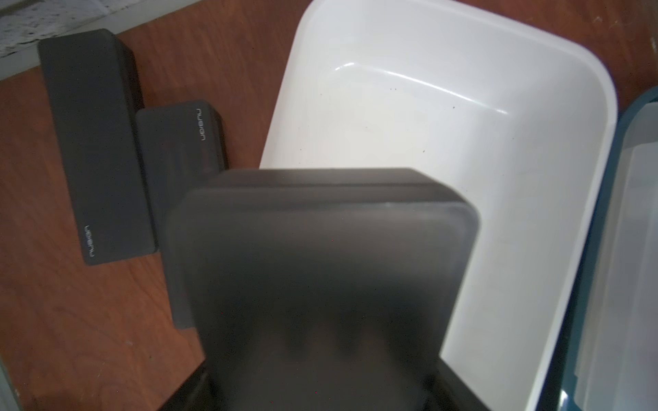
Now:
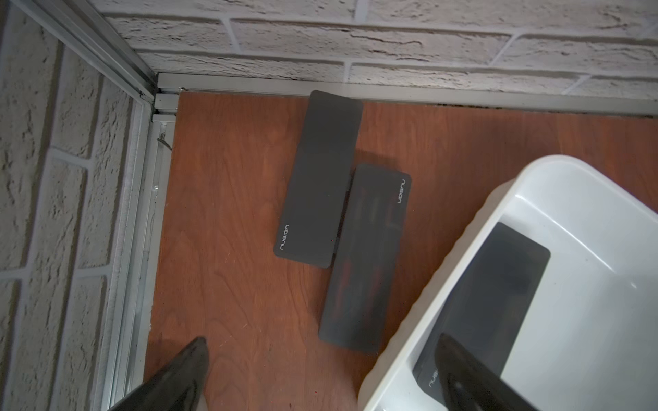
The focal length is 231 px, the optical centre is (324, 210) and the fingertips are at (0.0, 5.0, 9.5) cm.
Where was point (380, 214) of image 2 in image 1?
[193, 162]
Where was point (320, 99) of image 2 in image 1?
[52, 51]
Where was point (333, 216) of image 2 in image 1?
[136, 191]
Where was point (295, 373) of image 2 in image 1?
[185, 366]
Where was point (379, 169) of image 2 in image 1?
[162, 110]
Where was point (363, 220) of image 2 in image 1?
[173, 179]
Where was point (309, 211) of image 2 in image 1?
[105, 198]
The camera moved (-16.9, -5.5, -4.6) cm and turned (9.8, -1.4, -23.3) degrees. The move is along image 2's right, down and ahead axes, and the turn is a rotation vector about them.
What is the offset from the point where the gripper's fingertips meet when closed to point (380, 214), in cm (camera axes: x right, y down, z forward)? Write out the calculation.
In image 1: (193, 162)
Lens distortion: small
Without the rotation = (193, 162) rotated by (-9.8, 1.4, 23.3) degrees = (225, 157)
Parallax in x = 225 - 380 = -155 px
Pixels from centre = 225 - 324 = -99 px
Depth = (focal length × move right - pixels from centre × move ahead) / parallax = (231 × (-16.9) - (-99) × (-4.6)) / (-155) = (-3903.9 - 455.4) / (-155) = -4359.3 / (-155) = 28.1 cm
Right of the camera = (x - centre x) × depth / focal length = (380 - 324) × 28.1 / 231 = 6.8 cm
Down from the camera = (y - centre y) × depth / focal length = (214 - 210) × 28.1 / 231 = 0.5 cm
From the fingertips = (right, down, depth) - fingertips = (6.8, 0.5, 28.1) - (0.0, 5.0, 9.5) = (6.8, -4.5, 18.6) cm
If I closed now, would that point be between the fingertips? no
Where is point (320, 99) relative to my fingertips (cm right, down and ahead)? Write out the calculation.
In image 1: (52, 51)
Lens distortion: small
Without the rotation = (52, 51) rotated by (-9.8, 1.4, 23.3) degrees = (161, 29)
Parallax in x = 161 - 320 = -159 px
Pixels from centre = 161 - 324 = -163 px
Depth = (focal length × move right - pixels from centre × move ahead) / parallax = (231 × (-16.9) - (-163) × (-4.6)) / (-159) = (-3903.9 - 749.8) / (-159) = -4653.7 / (-159) = 29.3 cm
Right of the camera ≈ -0.5 cm
Down from the camera ≈ -13.3 cm
From the fingertips = (right, down, depth) - fingertips = (-0.5, -13.3, 29.3) - (0.0, 5.0, 9.5) = (-0.5, -18.3, 19.8) cm
If I closed now, would that point be between the fingertips? no
